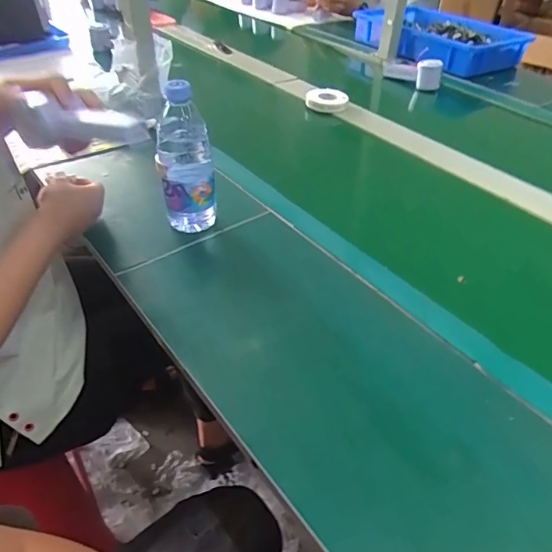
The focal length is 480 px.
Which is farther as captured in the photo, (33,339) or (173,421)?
(173,421)

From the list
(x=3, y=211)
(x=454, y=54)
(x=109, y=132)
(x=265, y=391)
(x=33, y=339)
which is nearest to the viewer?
(x=109, y=132)

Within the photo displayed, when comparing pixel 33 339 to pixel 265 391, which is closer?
pixel 33 339

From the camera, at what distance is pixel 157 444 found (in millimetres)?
1201

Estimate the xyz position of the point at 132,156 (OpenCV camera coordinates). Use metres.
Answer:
(-0.246, -0.205, 0.814)

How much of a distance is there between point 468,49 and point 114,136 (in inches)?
43.11

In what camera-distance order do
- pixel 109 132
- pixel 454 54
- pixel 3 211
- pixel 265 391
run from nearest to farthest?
pixel 109 132, pixel 3 211, pixel 265 391, pixel 454 54

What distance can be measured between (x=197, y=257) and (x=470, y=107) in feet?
3.46

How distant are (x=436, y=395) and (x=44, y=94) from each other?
1.983 ft

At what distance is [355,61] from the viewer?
147.4 centimetres

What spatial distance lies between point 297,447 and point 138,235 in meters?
0.38

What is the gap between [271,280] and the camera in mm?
632

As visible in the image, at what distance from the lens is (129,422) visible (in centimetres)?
121.5

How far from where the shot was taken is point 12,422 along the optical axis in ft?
1.94

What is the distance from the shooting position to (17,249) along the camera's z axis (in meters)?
0.52

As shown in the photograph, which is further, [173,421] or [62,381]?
[173,421]

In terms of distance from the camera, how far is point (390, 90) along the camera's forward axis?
129.2cm

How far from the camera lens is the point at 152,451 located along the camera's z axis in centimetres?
117.6

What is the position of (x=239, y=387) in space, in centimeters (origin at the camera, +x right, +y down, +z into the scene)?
(-5.0, 15.5, 66.3)

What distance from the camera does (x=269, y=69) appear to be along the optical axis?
3.905 ft

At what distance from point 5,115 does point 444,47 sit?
1.12 m

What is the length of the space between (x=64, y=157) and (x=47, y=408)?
40.0cm

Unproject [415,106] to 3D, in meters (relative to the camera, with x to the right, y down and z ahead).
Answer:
(0.362, -0.439, 1.232)
